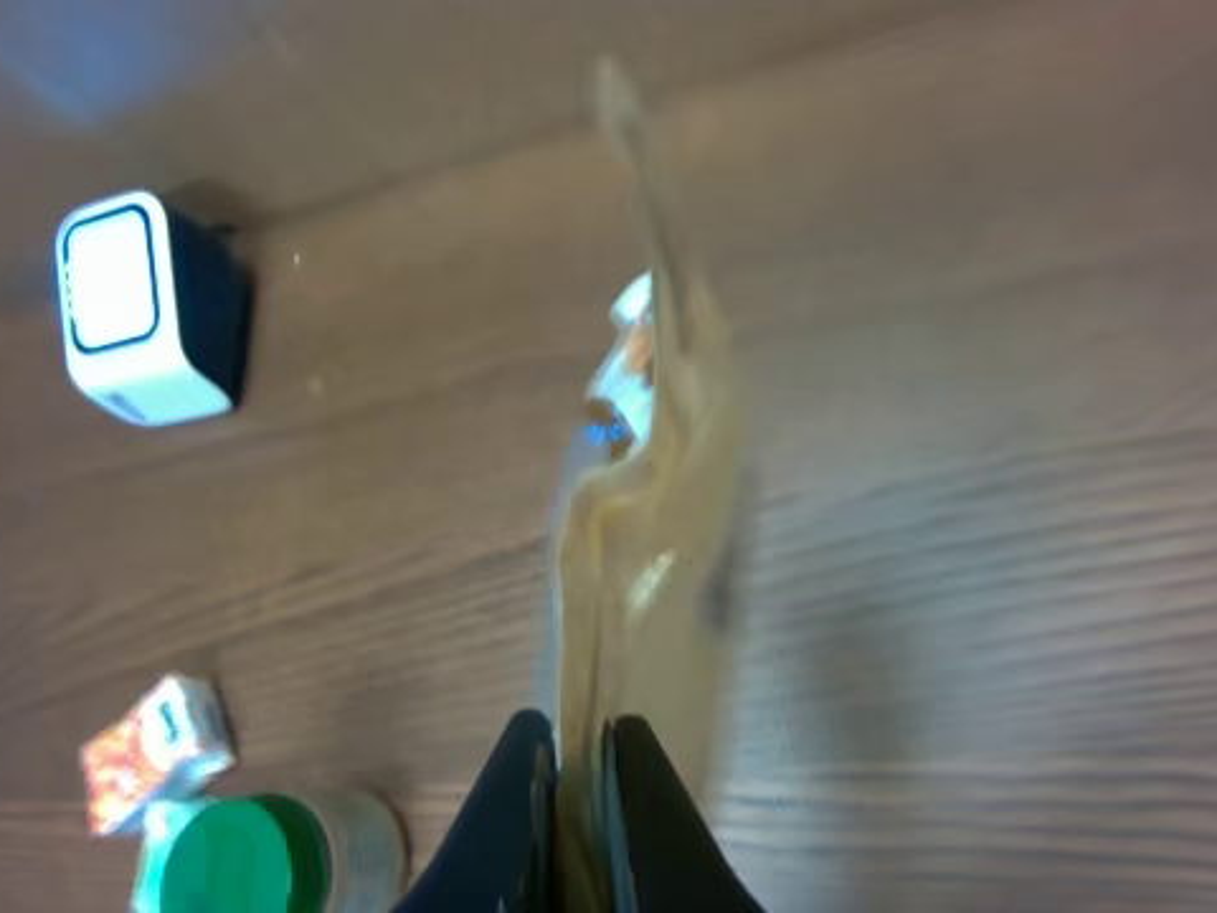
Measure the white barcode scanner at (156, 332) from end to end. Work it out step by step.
Physical size ≈ 14.5 cm
Opposite edges: (148, 193), (162, 425)
Size in pixels = √((162 − 148)² + (425 − 193)²) = 232 px
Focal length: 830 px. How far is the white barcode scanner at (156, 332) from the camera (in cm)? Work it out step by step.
Depth = focal length × physical size ÷ size in pixels = 830 × 14.5 ÷ 232 = 51.9 cm
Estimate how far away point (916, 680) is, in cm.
33.8
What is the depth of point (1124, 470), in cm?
33.6
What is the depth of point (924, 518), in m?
0.358
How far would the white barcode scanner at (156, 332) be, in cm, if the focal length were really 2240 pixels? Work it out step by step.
Depth = focal length × physical size ÷ size in pixels = 2240 × 14.5 ÷ 232 = 140.0 cm
